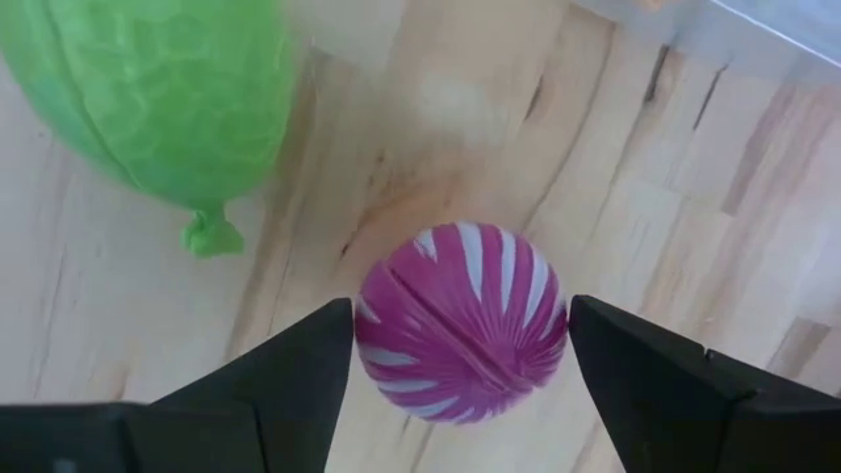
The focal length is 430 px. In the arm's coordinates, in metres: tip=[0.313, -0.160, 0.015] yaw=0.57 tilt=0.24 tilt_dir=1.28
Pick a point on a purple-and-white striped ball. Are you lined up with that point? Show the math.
Purple-and-white striped ball: pixel (459, 322)
Going straight down, the gripper lands at: (463, 311)
Gap right in the picture ~ -0.004 m
Gap up in the picture ~ 0.003 m
Picture right, in the arm's axes = (cos(yaw), sin(yaw)) = (cos(0.57), sin(0.57)) = (0.842, 0.540)
Picture up, in the arm's axes = (-sin(yaw), cos(yaw)) = (-0.540, 0.842)
Move = gap right * picture right + gap up * picture up = -0.004 * (0.842, 0.540) + 0.003 * (-0.540, 0.842) = (-0.005, 0.000) m
Target = tip + move = (0.313, -0.160) + (-0.005, 0.000) = (0.308, -0.160) m
Length of the move = sqrt((-0.005)**2 + 0.000**2) = 0.005 m
Lined up (within 0.02 m)? 0.005 < 0.02, so yes
